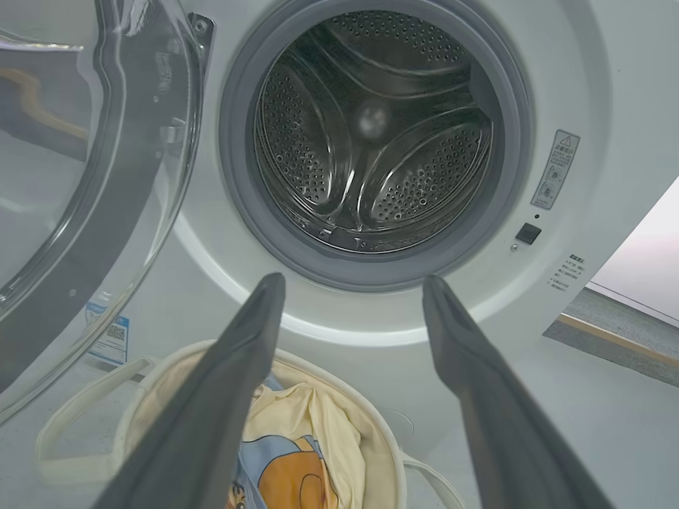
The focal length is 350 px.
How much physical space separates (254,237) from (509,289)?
12.84 inches

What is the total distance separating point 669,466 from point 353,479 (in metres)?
1.06

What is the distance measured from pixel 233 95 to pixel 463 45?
0.23 metres

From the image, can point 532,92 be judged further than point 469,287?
No

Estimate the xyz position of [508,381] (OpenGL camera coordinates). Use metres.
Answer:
(0.034, -0.026, -0.069)

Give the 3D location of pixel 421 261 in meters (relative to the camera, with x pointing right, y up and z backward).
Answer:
(0.104, -0.010, -0.439)

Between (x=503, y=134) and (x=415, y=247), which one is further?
(x=415, y=247)

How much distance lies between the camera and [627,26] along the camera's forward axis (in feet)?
0.88

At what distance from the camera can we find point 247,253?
1.490 feet

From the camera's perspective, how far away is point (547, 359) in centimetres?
109.8

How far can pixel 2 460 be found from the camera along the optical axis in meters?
0.45

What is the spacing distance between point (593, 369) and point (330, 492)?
1187 millimetres

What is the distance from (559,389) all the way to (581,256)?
813 mm

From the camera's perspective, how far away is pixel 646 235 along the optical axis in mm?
1305

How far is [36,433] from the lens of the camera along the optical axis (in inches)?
19.05

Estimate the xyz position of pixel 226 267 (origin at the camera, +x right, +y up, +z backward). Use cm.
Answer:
(-14.7, -1.8, -46.6)

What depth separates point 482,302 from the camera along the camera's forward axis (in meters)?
0.45

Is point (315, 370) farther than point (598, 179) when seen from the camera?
Yes

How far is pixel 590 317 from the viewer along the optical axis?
1.23 meters

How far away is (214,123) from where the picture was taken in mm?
370

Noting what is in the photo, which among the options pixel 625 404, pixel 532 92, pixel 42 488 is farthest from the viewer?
pixel 625 404

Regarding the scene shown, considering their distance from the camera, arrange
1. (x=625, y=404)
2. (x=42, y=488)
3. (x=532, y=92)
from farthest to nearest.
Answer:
1. (x=625, y=404)
2. (x=42, y=488)
3. (x=532, y=92)

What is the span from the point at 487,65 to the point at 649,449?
119.6 cm
